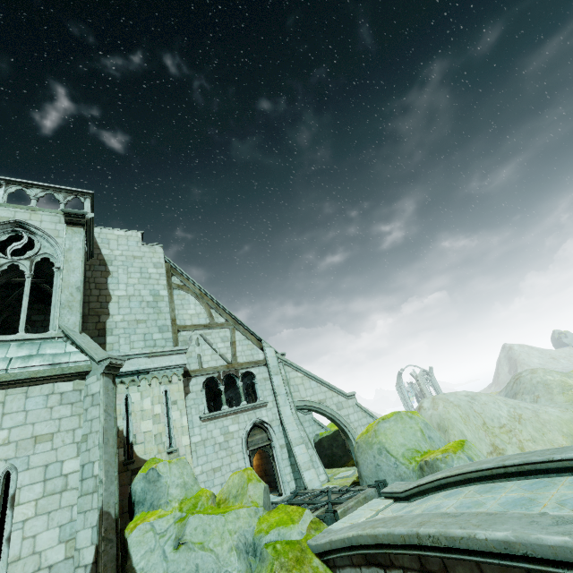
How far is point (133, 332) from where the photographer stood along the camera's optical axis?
1284 centimetres

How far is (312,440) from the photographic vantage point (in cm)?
2008

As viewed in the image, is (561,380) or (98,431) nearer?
(98,431)

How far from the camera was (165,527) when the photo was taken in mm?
7230

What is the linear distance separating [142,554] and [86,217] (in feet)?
37.0

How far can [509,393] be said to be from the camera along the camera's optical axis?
44344 mm

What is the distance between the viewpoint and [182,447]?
11.2 m

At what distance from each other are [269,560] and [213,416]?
7.37 m

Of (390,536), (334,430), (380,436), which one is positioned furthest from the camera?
(334,430)

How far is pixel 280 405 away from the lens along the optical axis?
14.9 m

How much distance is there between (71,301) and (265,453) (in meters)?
13.0

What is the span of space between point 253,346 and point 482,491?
11751 mm

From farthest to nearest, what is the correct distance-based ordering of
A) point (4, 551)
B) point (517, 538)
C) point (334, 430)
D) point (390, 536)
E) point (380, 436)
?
point (334, 430), point (380, 436), point (4, 551), point (390, 536), point (517, 538)

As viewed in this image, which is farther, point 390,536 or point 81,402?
point 81,402

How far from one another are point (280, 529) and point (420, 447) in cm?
584

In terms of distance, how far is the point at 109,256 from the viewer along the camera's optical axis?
14.1 metres

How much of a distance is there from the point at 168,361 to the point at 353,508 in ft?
28.7

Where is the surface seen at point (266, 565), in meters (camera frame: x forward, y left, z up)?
(6.35, 0.45, -6.18)

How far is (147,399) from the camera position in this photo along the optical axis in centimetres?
1145

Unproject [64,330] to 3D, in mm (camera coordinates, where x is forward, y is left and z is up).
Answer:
(8891, 6904, -1375)

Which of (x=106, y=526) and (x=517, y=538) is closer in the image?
(x=517, y=538)

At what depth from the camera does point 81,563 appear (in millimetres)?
6297

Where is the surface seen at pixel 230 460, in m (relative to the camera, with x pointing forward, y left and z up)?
(12.63, 2.47, -7.68)
